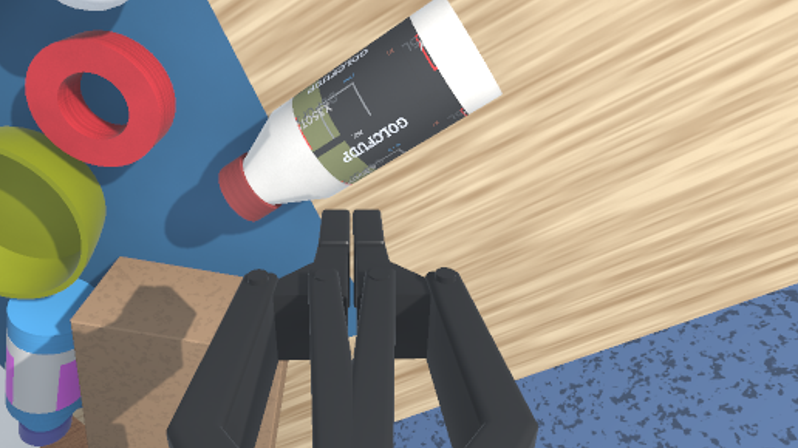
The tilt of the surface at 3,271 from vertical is 11 deg.
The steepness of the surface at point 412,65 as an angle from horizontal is 30 deg.
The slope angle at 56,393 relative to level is 38 deg.
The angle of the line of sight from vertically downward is 33 deg.
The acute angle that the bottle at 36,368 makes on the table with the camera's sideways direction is 68 deg.
